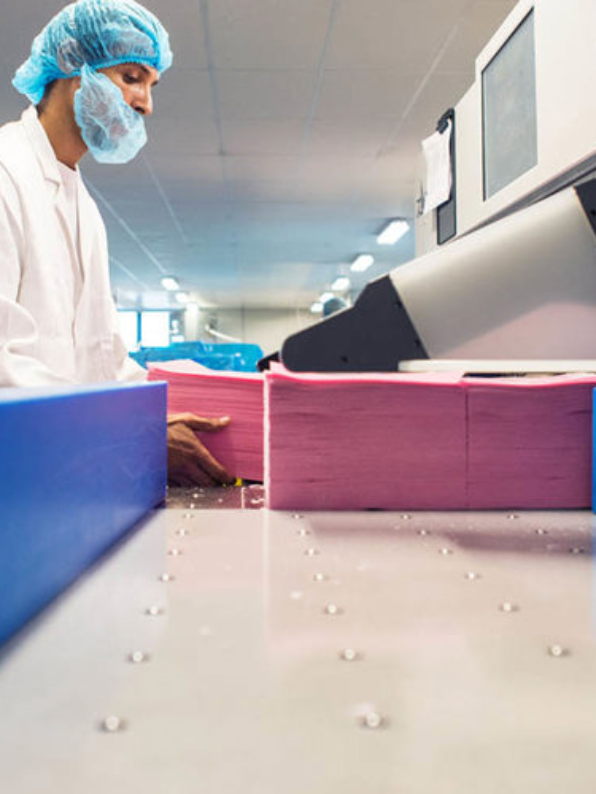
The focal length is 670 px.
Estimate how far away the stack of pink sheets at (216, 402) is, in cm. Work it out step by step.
Edges: (238, 372), (238, 478)
Real size ≈ 18.8 cm
Size in the image = 478 − 372 = 106 px
Distance = focal length × real size ÷ size in the image = 670 × 18.8 ÷ 106 = 118.8 cm
